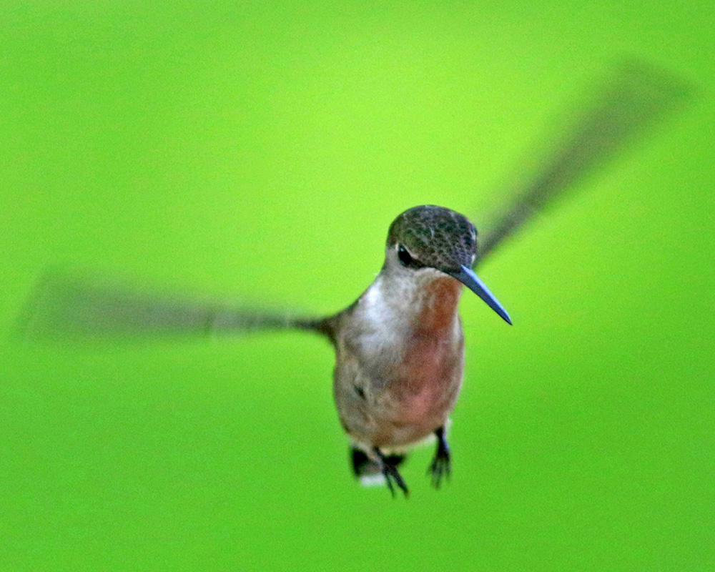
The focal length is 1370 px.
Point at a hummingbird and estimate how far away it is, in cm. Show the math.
Location: (400, 299)
Edge pixels: (34, 339), (685, 94)
Apparent size = √((685 - 34)² + (339 - 94)²) = 696 px
Real size ≈ 10.0 cm
Distance from the camera = focal length · real size / apparent size = 1370 · 10.0 / 696 = 19.7 cm
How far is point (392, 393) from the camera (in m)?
0.208
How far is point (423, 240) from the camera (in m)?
0.179
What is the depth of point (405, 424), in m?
0.216
